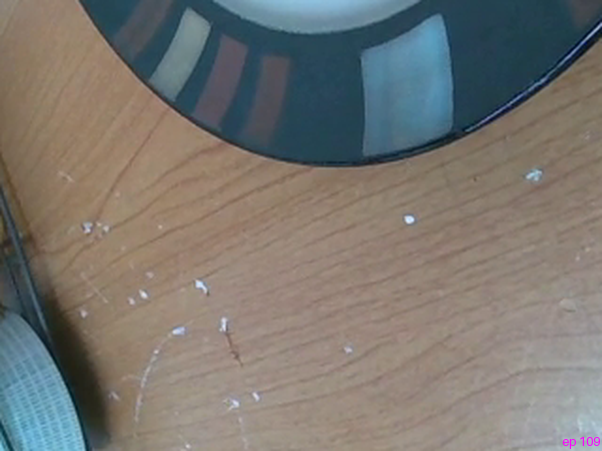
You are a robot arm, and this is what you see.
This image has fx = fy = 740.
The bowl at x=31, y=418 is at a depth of 356 mm.
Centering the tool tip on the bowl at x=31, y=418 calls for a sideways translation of 150 mm to the left.
